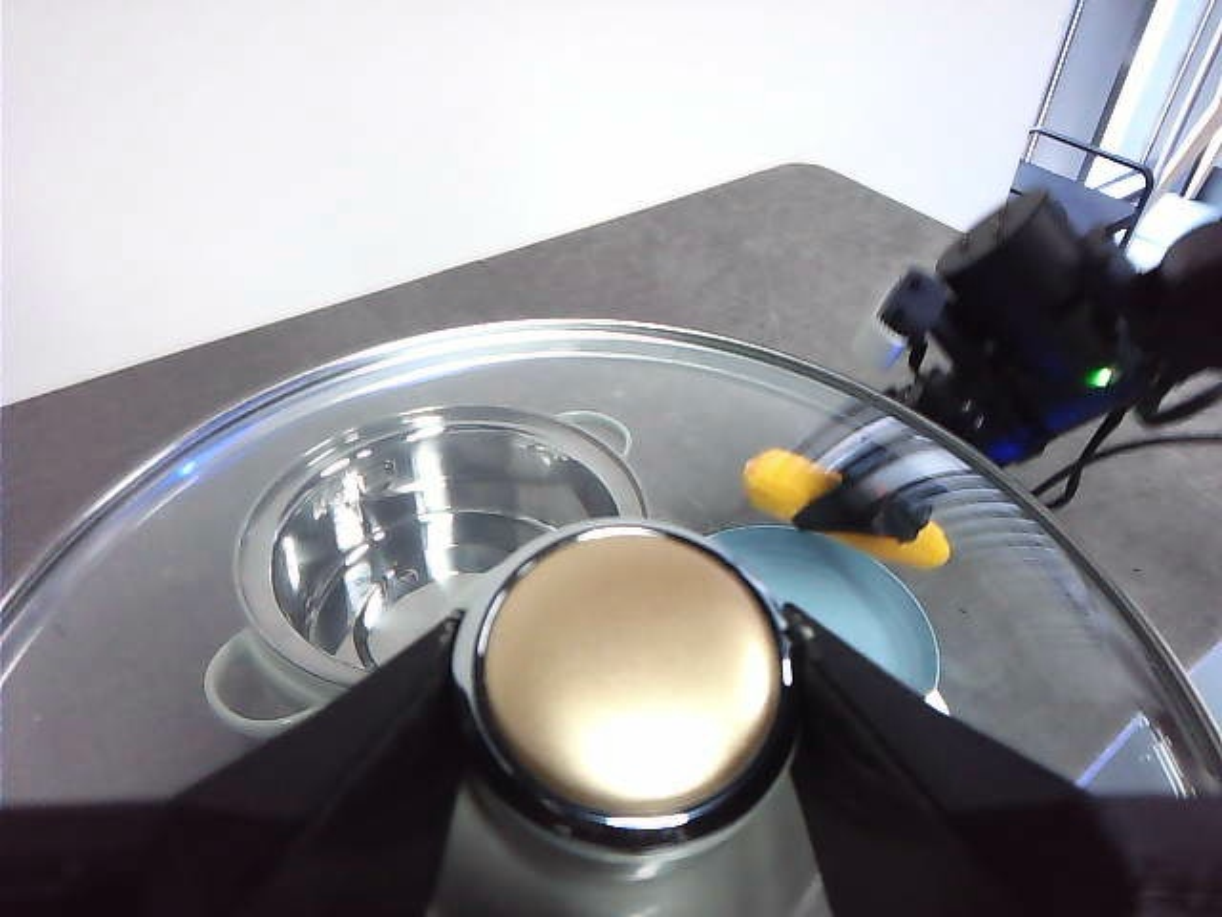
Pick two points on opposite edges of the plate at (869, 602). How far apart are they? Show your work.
Real size ~ 17.1 cm
Edge pixels: (735, 529), (938, 651)
Size in pixels = sqrt((938 - 735)**2 + (651 - 529)**2) = 237 px
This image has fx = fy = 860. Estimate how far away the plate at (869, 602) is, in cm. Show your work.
Distance = focal length * real size / size in pixels = 860 * 17.1 / 237 = 62.1 cm
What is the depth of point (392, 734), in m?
0.095
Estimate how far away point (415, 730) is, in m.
0.103
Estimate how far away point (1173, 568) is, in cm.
69.4
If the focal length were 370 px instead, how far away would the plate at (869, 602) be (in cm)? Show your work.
Distance = focal length * real size / size in pixels = 370 * 17.1 / 237 = 26.7 cm
